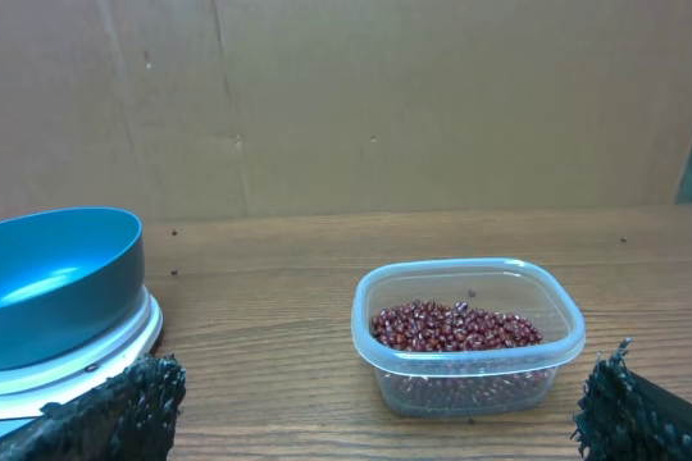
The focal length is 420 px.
Along the approach direction, how far must the gripper still advance to reach the white scale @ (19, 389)? Tell me briefly.
Answer:
14.2 cm or so.
How far away from the fingertips is the bright blue bowl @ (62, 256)? Tell me briefly.
Answer:
approx 43.1 cm
Work out how far left or right the white scale is from the claw. Tell me briefly.
Answer:
From here, 25.8 cm left.
